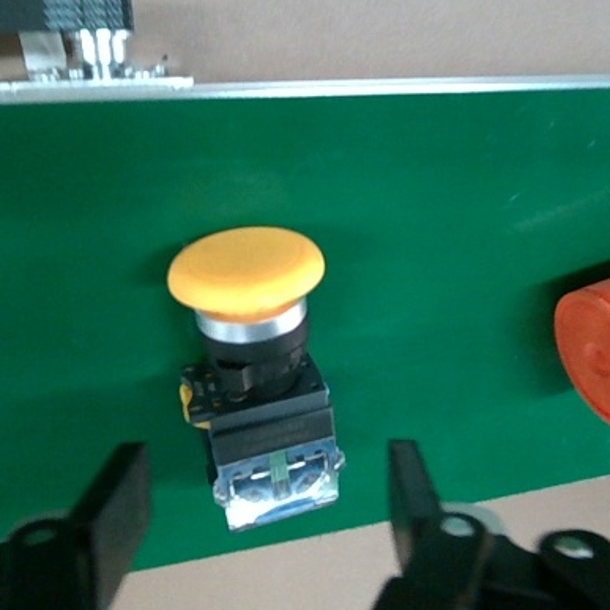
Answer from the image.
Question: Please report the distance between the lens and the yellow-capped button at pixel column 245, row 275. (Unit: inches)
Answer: The camera sees the yellow-capped button at pixel column 245, row 275 at a depth of 6.0 in.

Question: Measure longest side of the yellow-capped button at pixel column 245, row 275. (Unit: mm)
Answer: In the real world, the longest dimension of the yellow-capped button at pixel column 245, row 275 is about 39 mm.

